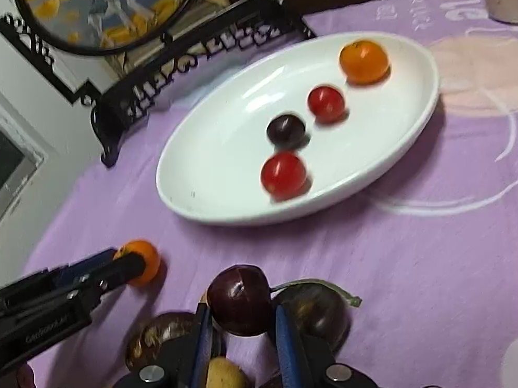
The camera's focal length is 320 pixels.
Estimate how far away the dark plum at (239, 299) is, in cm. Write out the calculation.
Physical size ≈ 2.9 cm
Endpoints: (229, 267), (252, 336)
Size in the image = √((252 - 229)² + (336 - 267)²) = 73 px
Depth = focal length · physical size / size in the image = 320 · 2.9 / 73 = 12.7 cm
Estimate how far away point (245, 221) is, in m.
0.186
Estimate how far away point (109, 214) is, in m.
0.372
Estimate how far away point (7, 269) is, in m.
1.053
